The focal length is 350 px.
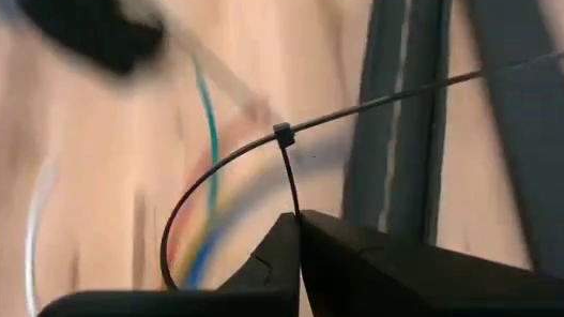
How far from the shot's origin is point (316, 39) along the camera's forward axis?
296 millimetres

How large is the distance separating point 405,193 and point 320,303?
0.17 meters

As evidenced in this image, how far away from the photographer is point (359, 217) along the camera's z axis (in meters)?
0.24

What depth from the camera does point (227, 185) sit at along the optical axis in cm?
26.5

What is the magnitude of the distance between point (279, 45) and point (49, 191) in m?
0.24

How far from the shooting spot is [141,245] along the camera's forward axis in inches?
10.26

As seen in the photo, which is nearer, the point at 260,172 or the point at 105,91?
the point at 260,172

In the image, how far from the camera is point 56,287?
0.26 meters

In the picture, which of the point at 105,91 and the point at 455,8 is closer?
the point at 455,8

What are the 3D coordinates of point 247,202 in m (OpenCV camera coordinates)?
(-0.026, 0.033, 0.258)

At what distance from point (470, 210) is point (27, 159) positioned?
37.1 cm

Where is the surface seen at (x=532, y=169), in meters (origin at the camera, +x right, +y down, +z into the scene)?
(0.159, 0.007, 0.226)

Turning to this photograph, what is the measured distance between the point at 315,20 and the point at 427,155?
150mm

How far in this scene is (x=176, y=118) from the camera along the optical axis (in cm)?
29.5

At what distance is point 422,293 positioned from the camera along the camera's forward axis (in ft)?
0.15

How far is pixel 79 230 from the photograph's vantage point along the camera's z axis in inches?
10.82

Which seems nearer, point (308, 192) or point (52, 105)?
point (308, 192)
